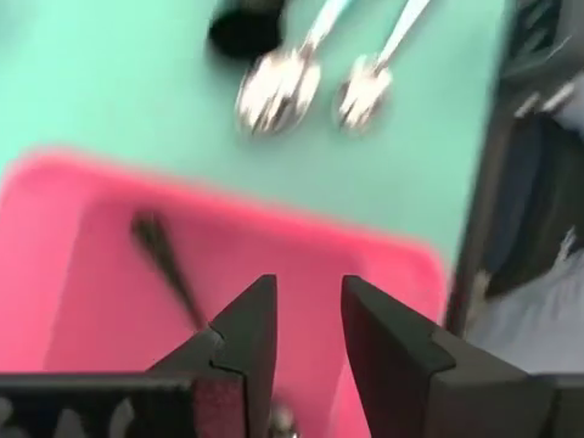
Operator: In this picture, how far from the camera is point (315,270)?
Robot: about 0.240 m
Operator: Point (549,220) or point (529,52), which one's closer?
Robot: point (529,52)
Operator: Could you estimate how far point (415,279) is from the camera?
Robot: about 0.197 m
Operator: Please compute the straight-line distance between point (529,52) and point (205,105).
Robot: about 0.187 m
Operator: How far does point (415,279) sit from point (315,270)?
Robot: about 0.064 m
Operator: Find the real distance, not the image one, between point (549,220) and point (469,82).
Robot: about 0.477 m
Operator: Estimate how far from the lens point (469,82) is.
Robot: about 0.262 m
